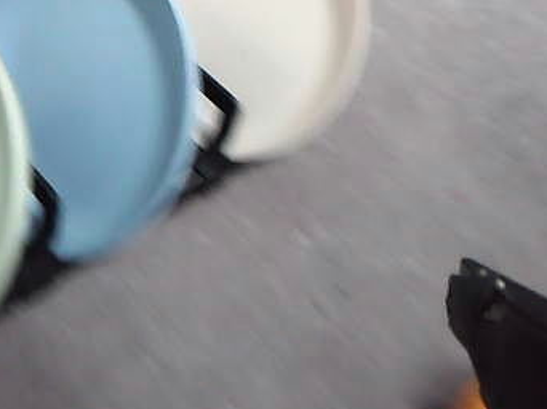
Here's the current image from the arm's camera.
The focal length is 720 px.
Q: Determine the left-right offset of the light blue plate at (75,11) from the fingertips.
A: 3.5 inches to the left
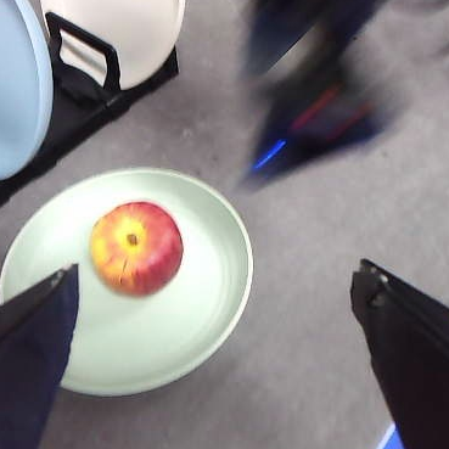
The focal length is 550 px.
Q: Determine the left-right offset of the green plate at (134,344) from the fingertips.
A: 2.5 inches to the left
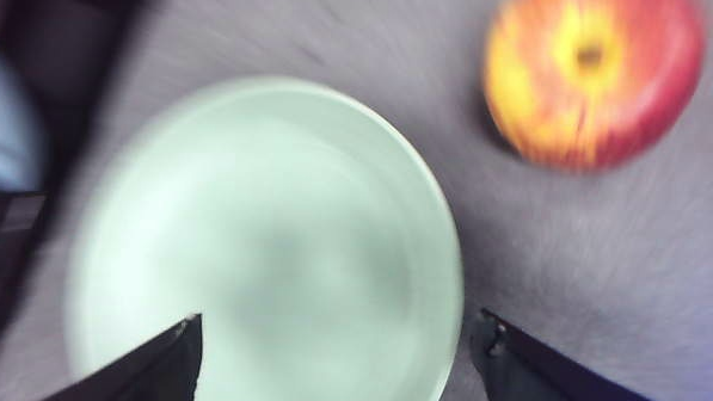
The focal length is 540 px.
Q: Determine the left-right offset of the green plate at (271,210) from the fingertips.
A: 1.4 inches to the left
